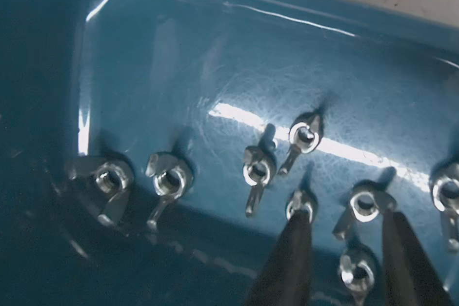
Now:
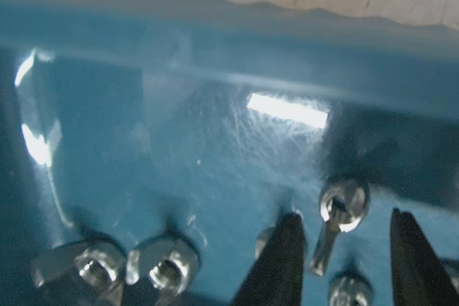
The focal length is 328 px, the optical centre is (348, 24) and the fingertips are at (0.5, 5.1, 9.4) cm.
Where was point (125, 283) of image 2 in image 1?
[133, 187]
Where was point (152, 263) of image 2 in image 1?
[161, 171]
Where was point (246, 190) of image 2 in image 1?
[238, 124]
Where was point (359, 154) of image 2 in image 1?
[320, 97]
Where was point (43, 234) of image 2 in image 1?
[74, 148]
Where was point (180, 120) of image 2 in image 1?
[199, 67]
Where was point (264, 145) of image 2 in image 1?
[256, 91]
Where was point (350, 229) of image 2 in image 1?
[308, 151]
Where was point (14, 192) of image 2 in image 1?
[62, 110]
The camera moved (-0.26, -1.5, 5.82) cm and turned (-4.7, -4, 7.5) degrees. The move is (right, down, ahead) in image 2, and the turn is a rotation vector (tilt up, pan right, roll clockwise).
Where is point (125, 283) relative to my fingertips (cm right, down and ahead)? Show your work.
In image 1: (133, 187)
Lens distortion: small
Without the rotation = (133, 187) rotated by (4.7, 4, -7.5) degrees = (191, 172)
Disparity in y = 172 − 283 = -111 px
Pixels from centre = 172 − 24 = 148 px
Depth = (focal length × move down − pixels from centre × move ahead) / disparity = (328 × (-1.5) − 148 × 5.82) / (-111) = (-492 − 861.36) / (-111) = -1353.36 / (-111) = 12.2 cm
Right of the camera ≈ -8.3 cm
Down from the camera ≈ 9.0 cm
From the fingertips = (right, down, depth) − fingertips = (-8.3, 9.0, 12.2) − (0.5, 5.1, 9.4) = (-8.8, 3.9, 2.8) cm
Between the fingers? no
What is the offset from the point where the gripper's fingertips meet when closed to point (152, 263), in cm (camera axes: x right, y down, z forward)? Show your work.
In image 1: (161, 171)
Lens distortion: small
Without the rotation = (161, 171) rotated by (4.7, 4, -7.5) degrees = (213, 155)
Disparity in y = 155 − 263 = -108 px
Pixels from centre = 155 − 24 = 131 px
Depth = (focal length × move down − pixels from centre × move ahead) / disparity = (328 × (-1.5) − 131 × 5.82) / (-108) = (-492 − 762.42) / (-108) = -1254.42 / (-108) = 11.6 cm
Right of the camera ≈ -6.9 cm
Down from the camera ≈ 7.9 cm
From the fingertips = (right, down, depth) − fingertips = (-6.9, 7.9, 11.6) − (0.5, 5.1, 9.4) = (-7.4, 2.8, 2.2) cm
Between the fingers? no
